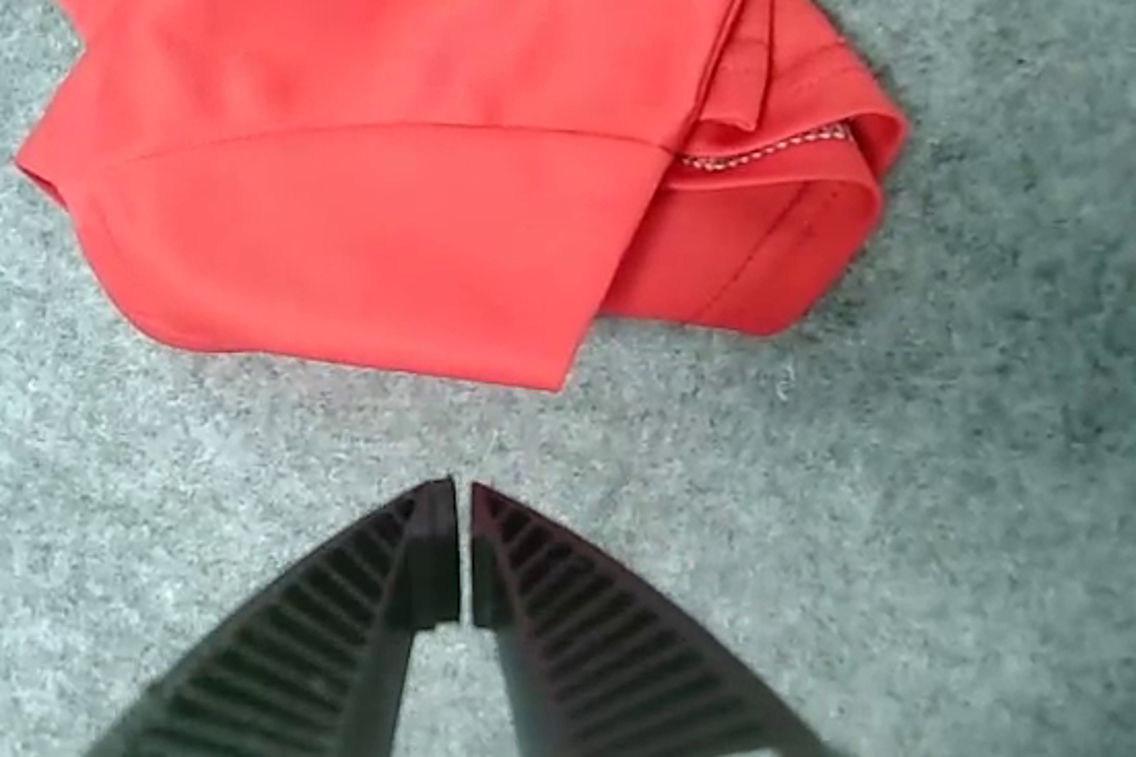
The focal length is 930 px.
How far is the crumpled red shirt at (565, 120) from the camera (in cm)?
20.1
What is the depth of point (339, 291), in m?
0.192
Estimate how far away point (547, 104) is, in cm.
19.1
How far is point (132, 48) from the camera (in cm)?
19.7
